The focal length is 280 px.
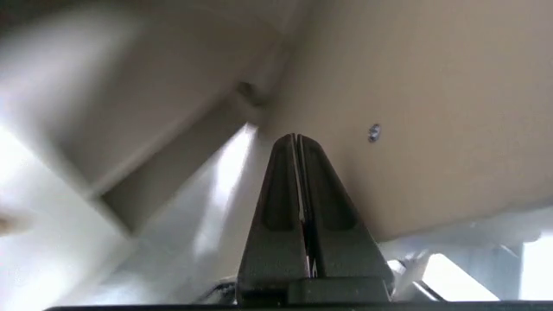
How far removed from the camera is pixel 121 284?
601 mm

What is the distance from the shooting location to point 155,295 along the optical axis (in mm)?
616

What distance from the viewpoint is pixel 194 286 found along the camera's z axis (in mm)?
647

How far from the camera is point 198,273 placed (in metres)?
0.659

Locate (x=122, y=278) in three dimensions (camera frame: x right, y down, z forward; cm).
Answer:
(-33.3, 25.6, 60.5)

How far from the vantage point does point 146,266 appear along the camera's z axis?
63.7 centimetres

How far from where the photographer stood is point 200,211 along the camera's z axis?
0.726m

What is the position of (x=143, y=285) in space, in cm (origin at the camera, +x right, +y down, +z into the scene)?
(-29.4, 27.9, 62.2)

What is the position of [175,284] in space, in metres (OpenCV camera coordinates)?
(-0.228, 0.284, 0.639)

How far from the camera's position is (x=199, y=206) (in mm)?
728

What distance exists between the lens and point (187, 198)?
2.367 feet

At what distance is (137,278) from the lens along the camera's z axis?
623 millimetres
